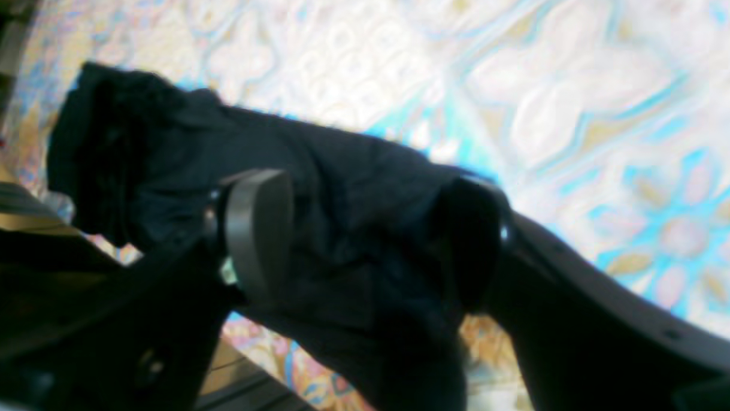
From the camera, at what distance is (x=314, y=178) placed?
191mm

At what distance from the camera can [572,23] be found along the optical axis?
6.19 inches

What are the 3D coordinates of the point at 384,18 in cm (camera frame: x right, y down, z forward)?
(1.2, -11.8, 20.9)

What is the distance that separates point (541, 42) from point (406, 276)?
0.435ft

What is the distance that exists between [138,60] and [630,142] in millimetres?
437

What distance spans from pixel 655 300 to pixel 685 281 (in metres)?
0.012

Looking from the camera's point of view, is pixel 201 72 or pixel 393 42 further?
pixel 201 72

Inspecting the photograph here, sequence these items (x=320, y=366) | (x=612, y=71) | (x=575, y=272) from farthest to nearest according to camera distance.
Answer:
(x=320, y=366)
(x=612, y=71)
(x=575, y=272)

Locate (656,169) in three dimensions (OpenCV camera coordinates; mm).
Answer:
(119, -15, 134)

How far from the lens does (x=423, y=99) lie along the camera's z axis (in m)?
0.189

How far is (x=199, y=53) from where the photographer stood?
0.989 ft

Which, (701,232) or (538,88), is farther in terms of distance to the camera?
(538,88)

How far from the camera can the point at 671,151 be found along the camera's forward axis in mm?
132

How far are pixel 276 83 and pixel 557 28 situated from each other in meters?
0.183

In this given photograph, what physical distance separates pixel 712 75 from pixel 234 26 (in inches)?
12.24

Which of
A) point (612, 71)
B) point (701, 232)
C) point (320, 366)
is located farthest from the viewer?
point (320, 366)

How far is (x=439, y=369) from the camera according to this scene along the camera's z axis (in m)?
0.143

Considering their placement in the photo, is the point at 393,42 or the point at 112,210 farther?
the point at 112,210

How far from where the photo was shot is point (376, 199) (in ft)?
0.579

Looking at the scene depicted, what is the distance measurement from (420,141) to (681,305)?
0.434ft

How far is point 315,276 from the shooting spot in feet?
0.598

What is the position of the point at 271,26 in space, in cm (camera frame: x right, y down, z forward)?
(-7.3, -14.0, 25.9)

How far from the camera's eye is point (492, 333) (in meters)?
0.152
